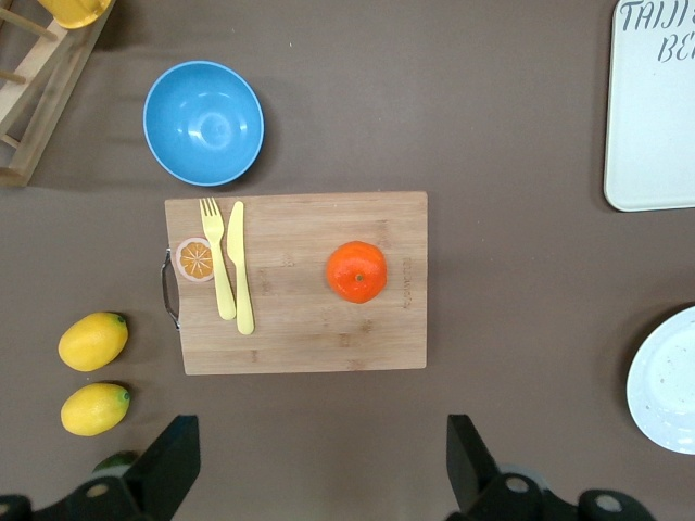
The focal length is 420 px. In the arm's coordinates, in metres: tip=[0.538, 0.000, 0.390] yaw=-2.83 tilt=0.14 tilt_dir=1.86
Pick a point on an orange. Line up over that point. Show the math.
Orange: pixel (355, 268)
Where the gripper would land: (343, 251)
Gap right in the picture ≈ 0.014 m
Gap up in the picture ≈ -0.017 m
Picture right, in the arm's axes = (cos(yaw), sin(yaw)) = (cos(-2.83), sin(-2.83)) = (-0.952, -0.307)
Picture up, in the arm's axes = (-sin(yaw), cos(yaw)) = (0.307, -0.952)
Move = gap right × picture right + gap up × picture up = 0.014 × (-0.952, -0.307) + (-0.017) × (0.307, -0.952) = (-0.019, 0.012) m
New position = tip + move = (0.538, 0.000) + (-0.019, 0.012) = (0.519, 0.012) m
Length of the move = √((-0.019)² + 0.012²) = 0.022 m
Lined up before moving (within 0.02 m)? 0.022 ≥ 0.02, so no
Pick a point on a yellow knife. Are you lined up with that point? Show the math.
Yellow knife: pixel (235, 230)
Where the gripper would land: (343, 251)
Gap right in the picture ≈ -0.136 m
Gap up in the picture ≈ 0.021 m
Picture right, in the arm's axes = (cos(yaw), sin(yaw)) = (cos(-2.83), sin(-2.83)) = (-0.952, -0.307)
Picture up, in the arm's axes = (-sin(yaw), cos(yaw)) = (0.307, -0.952)
Move = gap right × picture right + gap up × picture up = -0.136 × (-0.952, -0.307) + 0.021 × (0.307, -0.952) = (0.136, 0.022) m
New position = tip + move = (0.538, 0.000) + (0.136, 0.022) = (0.674, 0.022) m
Length of the move = √(0.136² + 0.022²) = 0.138 m
Lined up (within 0.02 m)? 0.138 ≥ 0.02, so no
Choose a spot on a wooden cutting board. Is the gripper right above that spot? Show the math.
Wooden cutting board: pixel (310, 331)
Where the gripper would land: (343, 251)
Gap right in the picture ≈ -0.047 m
Gap up in the picture ≈ -0.116 m
Picture right, in the arm's axes = (cos(yaw), sin(yaw)) = (cos(-2.83), sin(-2.83)) = (-0.952, -0.307)
Picture up, in the arm's axes = (-sin(yaw), cos(yaw)) = (0.307, -0.952)
Move = gap right × picture right + gap up × picture up = -0.047 × (-0.952, -0.307) + (-0.116) × (0.307, -0.952) = (0.009, 0.125) m
New position = tip + move = (0.538, 0.000) + (0.009, 0.125) = (0.547, 0.125) m
Length of the move = √(0.009² + 0.125²) = 0.125 m
Lined up (within 0.02 m)? 0.125 ≥ 0.02, so no
